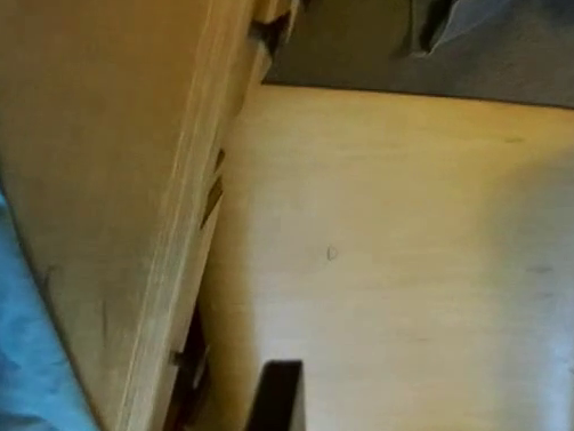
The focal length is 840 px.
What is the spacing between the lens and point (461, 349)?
0.822m

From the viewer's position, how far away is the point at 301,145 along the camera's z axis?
0.754 m

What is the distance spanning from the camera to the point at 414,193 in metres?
0.762

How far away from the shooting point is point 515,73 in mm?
1124

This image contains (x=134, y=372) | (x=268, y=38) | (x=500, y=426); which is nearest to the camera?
(x=134, y=372)

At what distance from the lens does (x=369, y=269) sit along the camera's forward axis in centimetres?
79.7

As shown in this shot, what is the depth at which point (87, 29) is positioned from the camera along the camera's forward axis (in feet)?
1.259

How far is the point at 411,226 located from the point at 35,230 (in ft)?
1.393

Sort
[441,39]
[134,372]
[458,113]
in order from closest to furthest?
[134,372] → [458,113] → [441,39]

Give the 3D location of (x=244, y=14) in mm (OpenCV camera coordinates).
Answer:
(-18, -93, 403)

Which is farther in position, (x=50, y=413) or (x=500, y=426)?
(x=500, y=426)

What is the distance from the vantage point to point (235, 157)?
76.4 centimetres

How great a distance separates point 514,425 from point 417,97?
0.367m

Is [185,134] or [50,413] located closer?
[185,134]

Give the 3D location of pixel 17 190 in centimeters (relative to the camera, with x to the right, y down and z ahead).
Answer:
(-12.6, -1.1, 41.6)

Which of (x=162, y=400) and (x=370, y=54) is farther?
(x=370, y=54)

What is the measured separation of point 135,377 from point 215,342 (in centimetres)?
40.8

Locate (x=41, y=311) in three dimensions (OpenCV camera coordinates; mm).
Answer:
(-121, 49, 430)

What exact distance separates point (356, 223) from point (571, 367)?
26.4 cm

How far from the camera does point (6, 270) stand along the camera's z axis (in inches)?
16.49

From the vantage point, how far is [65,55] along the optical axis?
389 mm

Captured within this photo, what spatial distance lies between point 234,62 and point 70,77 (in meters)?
0.074

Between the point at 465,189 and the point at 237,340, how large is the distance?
27.5 centimetres
